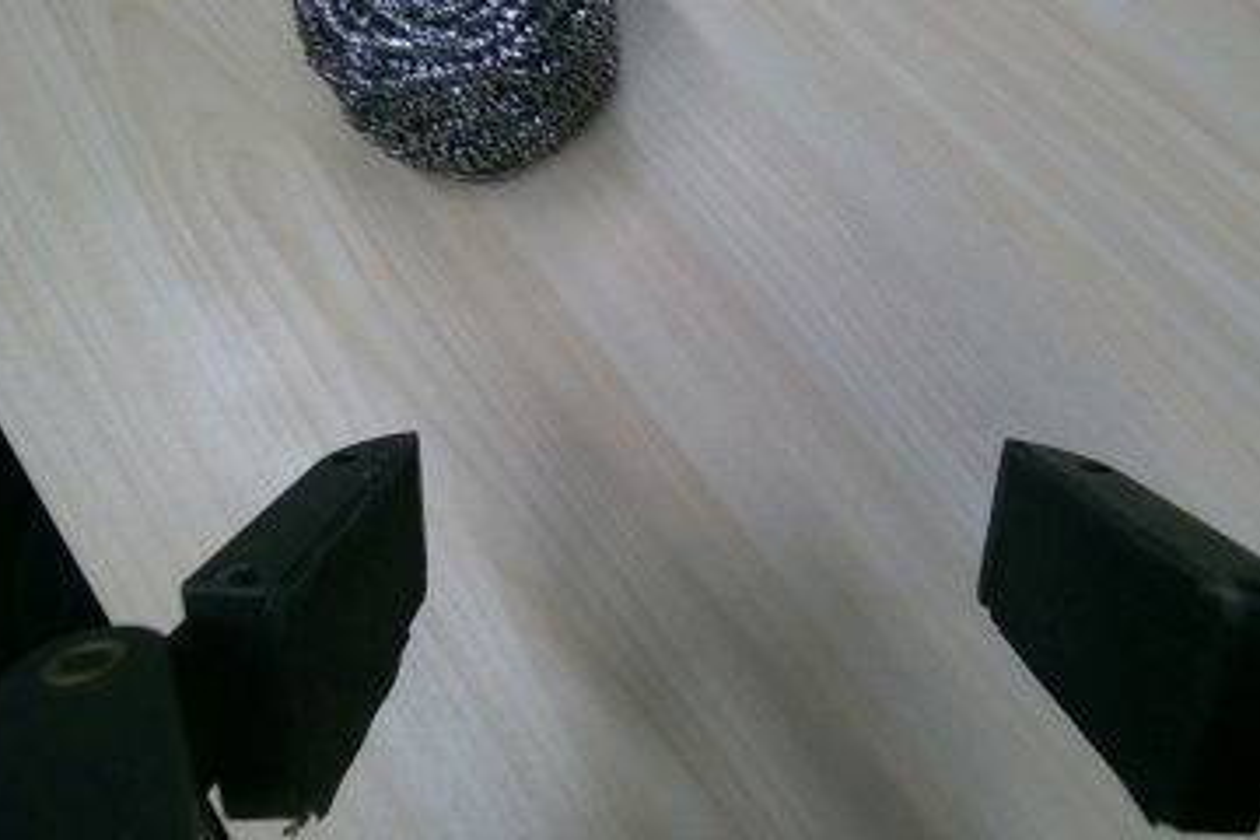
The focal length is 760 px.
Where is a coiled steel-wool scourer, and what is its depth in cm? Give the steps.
Location: (474, 78)
Opposite edges: (334, 89), (607, 89)
Apparent size = 607 - 334 = 273 px
True size ≈ 4.9 cm
Depth = focal length × true size / apparent size = 760 × 4.9 / 273 = 13.6 cm
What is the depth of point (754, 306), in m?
0.146
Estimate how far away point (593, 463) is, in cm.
14.3
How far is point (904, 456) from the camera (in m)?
0.138
